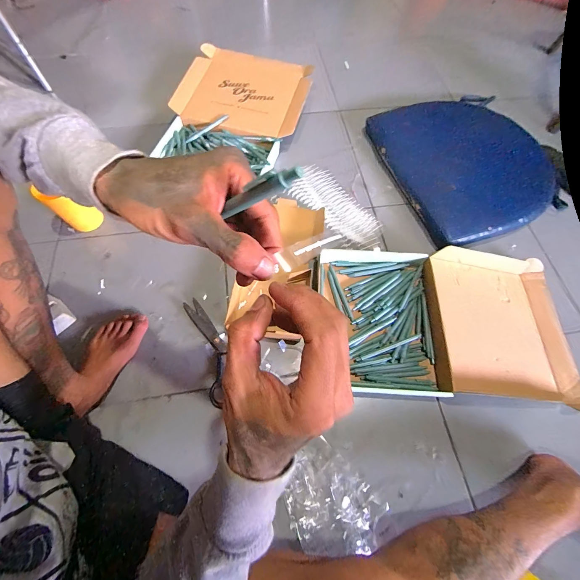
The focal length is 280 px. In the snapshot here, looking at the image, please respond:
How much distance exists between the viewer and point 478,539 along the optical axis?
13.65 inches

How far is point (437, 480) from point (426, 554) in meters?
0.167

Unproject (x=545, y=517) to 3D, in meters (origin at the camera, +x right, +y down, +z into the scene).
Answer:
(0.342, 0.305, 0.371)

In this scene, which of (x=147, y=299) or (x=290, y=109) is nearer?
(x=147, y=299)

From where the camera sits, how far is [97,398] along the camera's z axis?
20.82 inches

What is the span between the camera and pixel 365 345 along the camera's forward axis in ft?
1.898

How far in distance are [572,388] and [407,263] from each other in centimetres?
39.2

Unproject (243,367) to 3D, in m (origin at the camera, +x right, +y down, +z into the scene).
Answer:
(-0.029, 0.049, 0.175)

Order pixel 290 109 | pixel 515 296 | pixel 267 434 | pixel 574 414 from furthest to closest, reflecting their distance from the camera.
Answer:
pixel 290 109, pixel 515 296, pixel 574 414, pixel 267 434

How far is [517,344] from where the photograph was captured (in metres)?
0.578

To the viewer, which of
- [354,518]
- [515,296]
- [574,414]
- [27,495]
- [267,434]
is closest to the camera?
[267,434]

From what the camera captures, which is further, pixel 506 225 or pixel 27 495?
pixel 506 225

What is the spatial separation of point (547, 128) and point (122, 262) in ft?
4.226

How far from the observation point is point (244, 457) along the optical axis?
18.6cm

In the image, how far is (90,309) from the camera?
0.608 m

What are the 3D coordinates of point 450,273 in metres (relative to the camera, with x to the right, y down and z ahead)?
(0.358, -0.037, 0.617)

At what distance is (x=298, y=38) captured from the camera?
1096 mm

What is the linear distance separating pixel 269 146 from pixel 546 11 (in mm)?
1334

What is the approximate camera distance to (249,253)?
174 mm

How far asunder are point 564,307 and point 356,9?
1.316m

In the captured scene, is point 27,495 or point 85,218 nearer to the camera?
point 27,495

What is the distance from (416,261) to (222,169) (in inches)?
22.58

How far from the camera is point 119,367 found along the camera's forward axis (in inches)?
21.53
